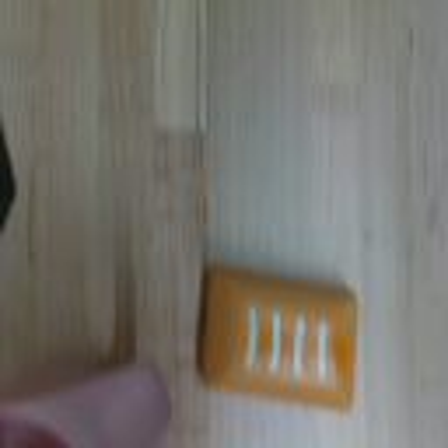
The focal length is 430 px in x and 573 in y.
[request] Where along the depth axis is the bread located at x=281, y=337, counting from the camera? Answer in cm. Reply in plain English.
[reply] The range from the camera to the bread located at x=281, y=337 is 25.1 cm.
